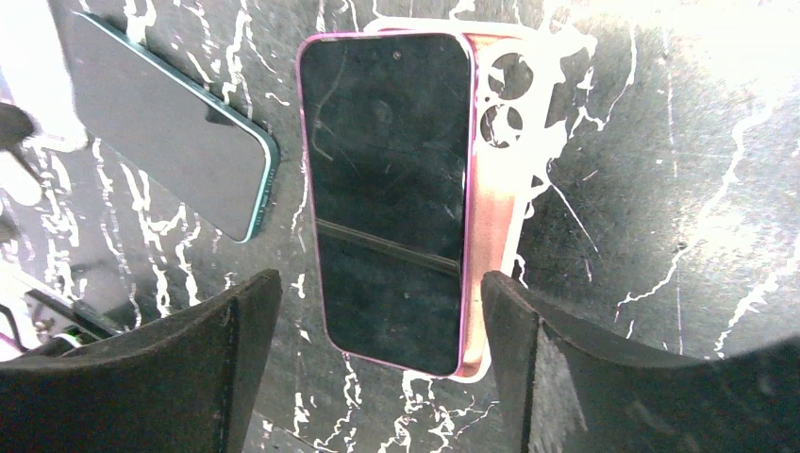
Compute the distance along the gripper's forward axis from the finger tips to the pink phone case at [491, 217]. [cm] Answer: 3.0 cm.
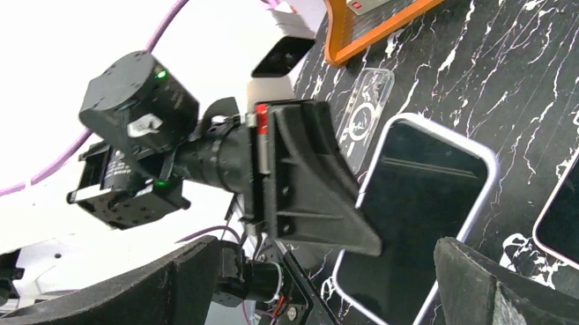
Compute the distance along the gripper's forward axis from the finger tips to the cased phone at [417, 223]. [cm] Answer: 6.2 cm.
